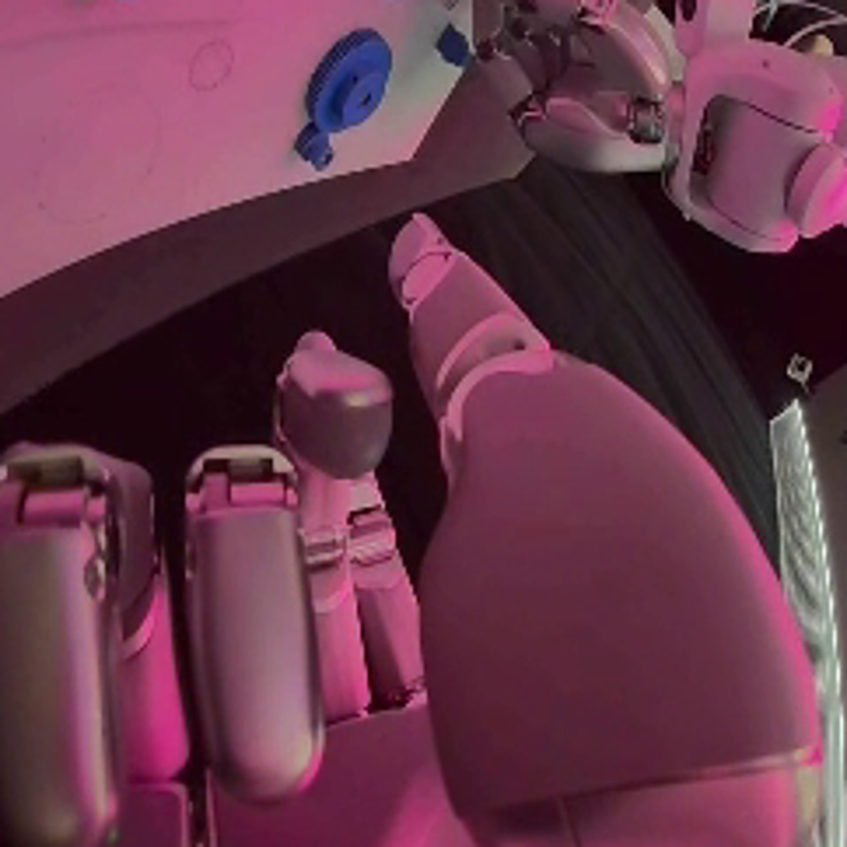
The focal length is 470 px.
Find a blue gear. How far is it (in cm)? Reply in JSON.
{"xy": [351, 78], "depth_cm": 24.3}
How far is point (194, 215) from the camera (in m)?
0.24
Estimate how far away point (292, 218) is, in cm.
34.3
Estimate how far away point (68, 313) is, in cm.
20.8
